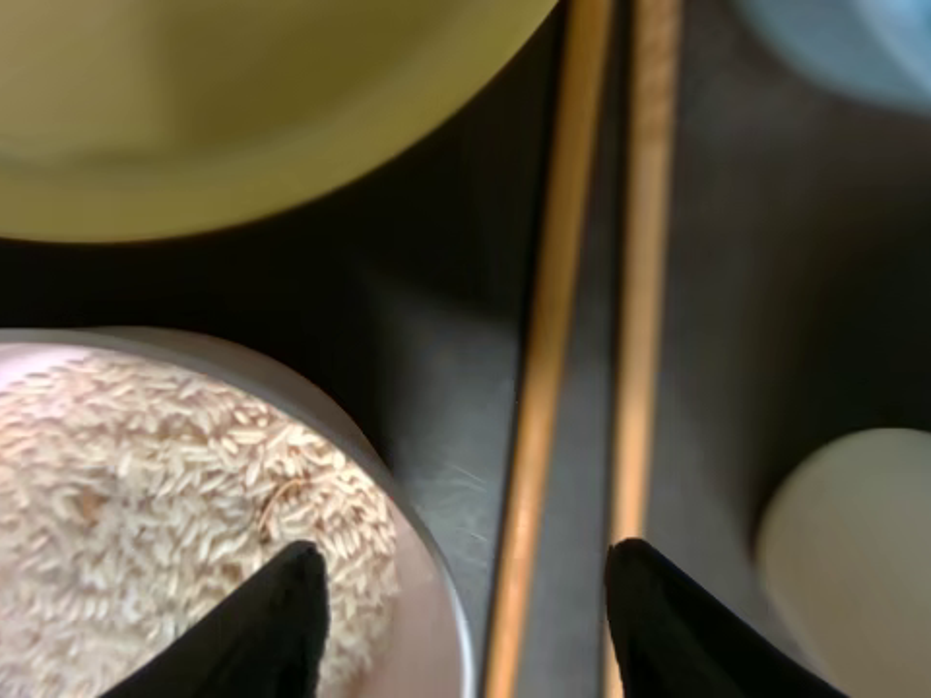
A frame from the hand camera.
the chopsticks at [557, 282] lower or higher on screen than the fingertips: higher
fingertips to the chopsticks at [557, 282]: 21 mm to the right / 28 mm up / 52 mm forward
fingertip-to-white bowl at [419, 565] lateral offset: 8 mm to the left
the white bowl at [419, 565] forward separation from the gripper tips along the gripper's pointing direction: 29 mm
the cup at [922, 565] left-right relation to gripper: right
